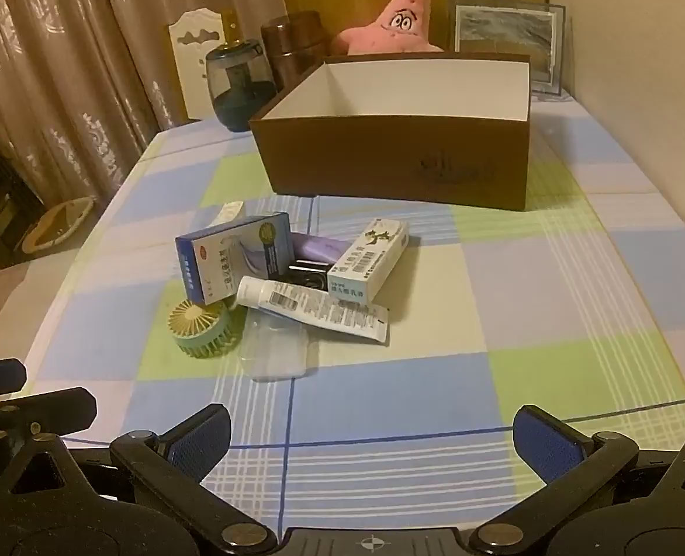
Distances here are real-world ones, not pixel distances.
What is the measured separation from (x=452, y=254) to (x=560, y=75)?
475 mm

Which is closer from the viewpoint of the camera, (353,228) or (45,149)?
(353,228)

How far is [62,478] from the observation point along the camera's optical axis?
6.2 cm

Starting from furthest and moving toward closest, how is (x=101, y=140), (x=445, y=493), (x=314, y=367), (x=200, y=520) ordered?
(x=101, y=140)
(x=314, y=367)
(x=445, y=493)
(x=200, y=520)

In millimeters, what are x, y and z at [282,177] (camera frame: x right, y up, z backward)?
(-82, 136, -580)

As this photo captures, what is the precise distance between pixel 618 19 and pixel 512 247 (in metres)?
0.411

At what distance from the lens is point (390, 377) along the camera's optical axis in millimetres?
365

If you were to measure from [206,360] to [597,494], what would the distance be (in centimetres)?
40.5

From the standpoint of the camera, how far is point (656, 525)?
0.045 metres

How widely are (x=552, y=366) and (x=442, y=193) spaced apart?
254 mm

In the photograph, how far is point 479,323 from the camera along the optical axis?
0.385m

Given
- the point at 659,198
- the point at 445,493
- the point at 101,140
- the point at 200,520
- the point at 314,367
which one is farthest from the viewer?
the point at 101,140

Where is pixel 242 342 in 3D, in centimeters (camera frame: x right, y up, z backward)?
(-10.0, -6.3, -42.6)

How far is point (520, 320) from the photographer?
378mm

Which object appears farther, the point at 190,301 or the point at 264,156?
the point at 264,156

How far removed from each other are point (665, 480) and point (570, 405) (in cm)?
28.9

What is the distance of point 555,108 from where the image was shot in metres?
0.655

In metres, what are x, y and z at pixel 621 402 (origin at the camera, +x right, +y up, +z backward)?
(0.227, -0.100, -0.295)

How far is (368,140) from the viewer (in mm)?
489

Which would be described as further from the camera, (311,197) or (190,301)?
(311,197)

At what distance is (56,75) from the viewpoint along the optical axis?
1484mm

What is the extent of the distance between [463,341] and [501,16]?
0.627m

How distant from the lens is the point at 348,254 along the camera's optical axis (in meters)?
0.415
